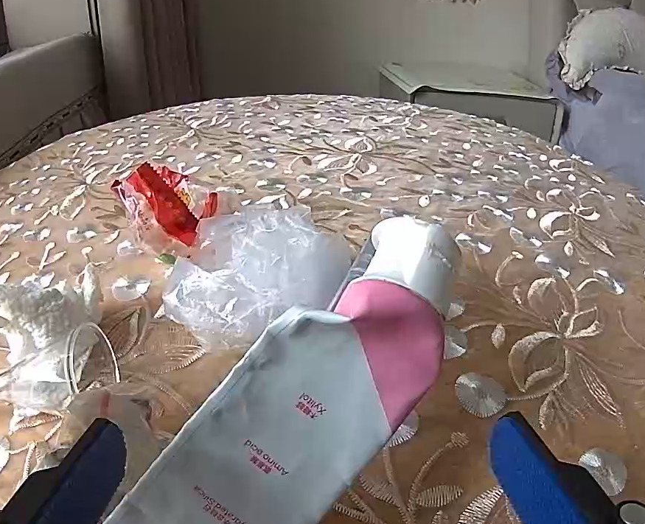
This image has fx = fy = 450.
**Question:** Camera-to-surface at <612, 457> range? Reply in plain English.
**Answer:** From where the picture was taken, the surface at <612, 457> is about 15.5 centimetres away.

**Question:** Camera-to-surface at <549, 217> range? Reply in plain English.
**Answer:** From where the picture was taken, the surface at <549, 217> is about 32.4 centimetres away.

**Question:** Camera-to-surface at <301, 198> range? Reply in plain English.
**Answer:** From where the picture was taken, the surface at <301, 198> is about 34.0 centimetres away.

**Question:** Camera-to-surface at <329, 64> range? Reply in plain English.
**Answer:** From where the picture was taken, the surface at <329, 64> is about 136.0 centimetres away.

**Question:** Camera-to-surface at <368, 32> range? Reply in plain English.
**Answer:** From where the picture was taken, the surface at <368, 32> is about 131.1 centimetres away.

